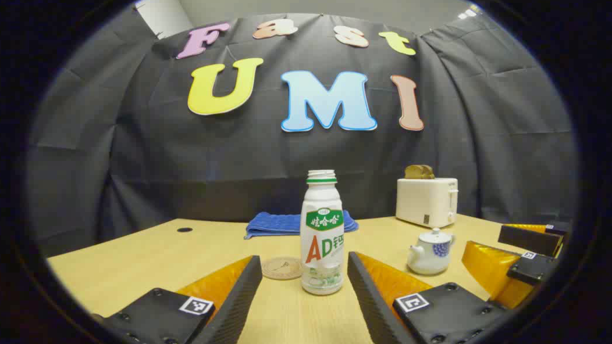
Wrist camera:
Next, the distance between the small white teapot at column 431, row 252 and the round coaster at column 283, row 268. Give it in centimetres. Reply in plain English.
The round coaster at column 283, row 268 lies at a distance from the small white teapot at column 431, row 252 of about 28.0 centimetres.
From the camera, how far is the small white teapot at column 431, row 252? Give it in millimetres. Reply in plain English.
Looking through the camera, the small white teapot at column 431, row 252 is about 225 millimetres away.
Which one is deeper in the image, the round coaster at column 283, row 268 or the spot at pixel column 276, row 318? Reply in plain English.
Of the two, the spot at pixel column 276, row 318 and the round coaster at column 283, row 268, the farther is the round coaster at column 283, row 268.
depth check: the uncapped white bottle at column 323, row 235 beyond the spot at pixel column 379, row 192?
nope
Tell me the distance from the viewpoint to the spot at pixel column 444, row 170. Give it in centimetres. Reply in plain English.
The range from the camera to the spot at pixel column 444, row 170 is 71.3 centimetres.
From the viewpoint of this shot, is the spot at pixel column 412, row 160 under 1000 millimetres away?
yep
